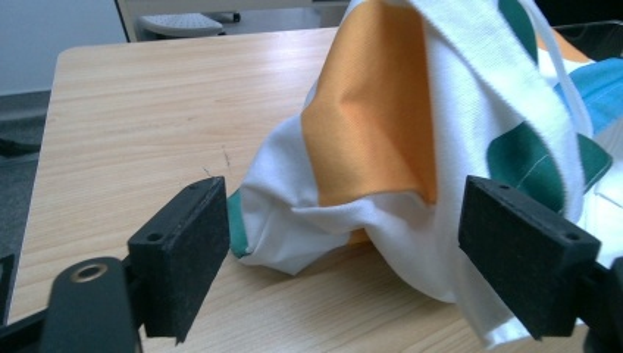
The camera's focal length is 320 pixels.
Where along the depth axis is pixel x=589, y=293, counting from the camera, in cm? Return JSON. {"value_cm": 6.3}
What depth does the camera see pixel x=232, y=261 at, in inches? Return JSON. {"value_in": 8.7}
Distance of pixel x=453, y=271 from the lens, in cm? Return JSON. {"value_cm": 12.6}
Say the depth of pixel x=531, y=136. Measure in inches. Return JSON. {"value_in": 5.4}
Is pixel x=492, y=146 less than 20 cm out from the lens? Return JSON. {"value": true}
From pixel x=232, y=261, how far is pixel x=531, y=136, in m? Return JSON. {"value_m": 0.188}
